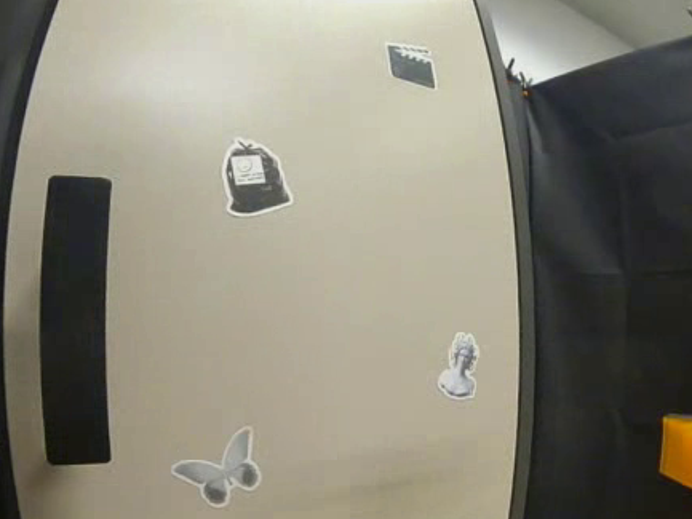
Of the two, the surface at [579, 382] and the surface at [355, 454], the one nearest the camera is the surface at [355, 454].
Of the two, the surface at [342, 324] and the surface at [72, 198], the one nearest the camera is the surface at [72, 198].
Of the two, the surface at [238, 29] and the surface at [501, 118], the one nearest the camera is the surface at [238, 29].
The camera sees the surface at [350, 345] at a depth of 0.323m.
